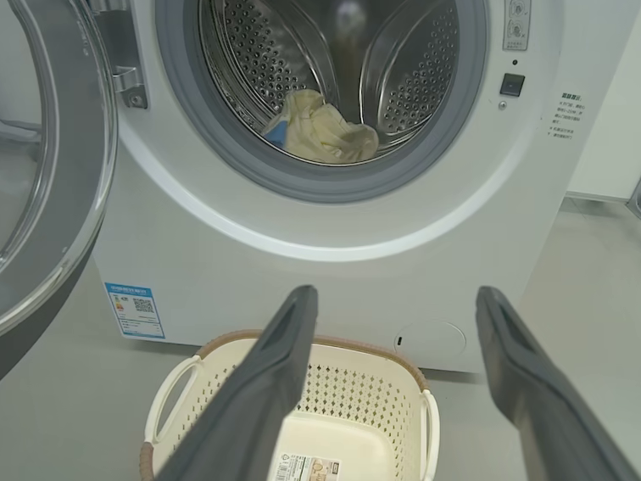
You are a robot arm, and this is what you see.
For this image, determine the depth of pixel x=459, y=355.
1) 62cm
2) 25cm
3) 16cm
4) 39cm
1)
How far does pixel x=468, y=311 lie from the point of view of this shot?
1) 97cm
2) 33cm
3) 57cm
3)
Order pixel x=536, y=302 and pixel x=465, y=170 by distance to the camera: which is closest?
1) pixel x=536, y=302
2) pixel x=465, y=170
2)
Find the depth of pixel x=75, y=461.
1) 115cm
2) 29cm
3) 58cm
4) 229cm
3)
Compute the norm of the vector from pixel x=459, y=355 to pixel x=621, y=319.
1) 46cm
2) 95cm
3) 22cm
1)
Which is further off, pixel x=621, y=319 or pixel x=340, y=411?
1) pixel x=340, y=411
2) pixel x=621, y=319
2)
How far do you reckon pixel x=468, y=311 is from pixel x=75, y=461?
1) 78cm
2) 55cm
2)
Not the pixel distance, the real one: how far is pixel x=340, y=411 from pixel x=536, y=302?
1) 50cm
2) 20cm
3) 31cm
1)
